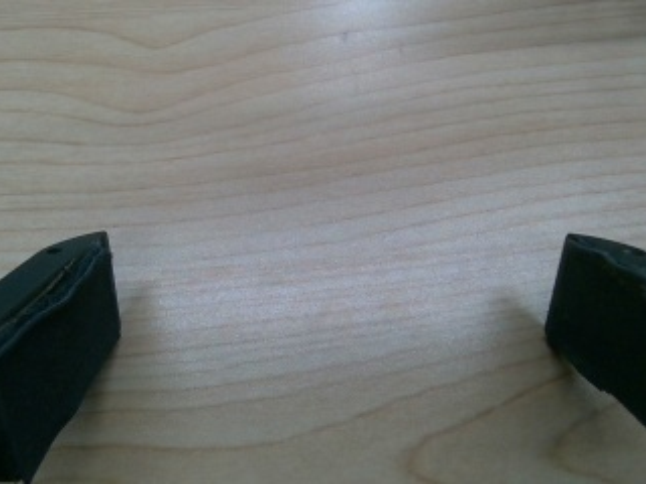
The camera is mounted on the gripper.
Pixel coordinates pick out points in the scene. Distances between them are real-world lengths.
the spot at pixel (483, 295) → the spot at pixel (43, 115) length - 12.5cm.
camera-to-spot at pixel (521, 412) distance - 9.3cm.
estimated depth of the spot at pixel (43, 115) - 11.6cm.
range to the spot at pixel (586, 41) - 13.8cm.
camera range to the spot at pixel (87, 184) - 10.8cm.
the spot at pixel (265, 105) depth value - 12.2cm.
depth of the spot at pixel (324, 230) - 10.8cm.
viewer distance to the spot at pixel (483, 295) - 10.4cm.
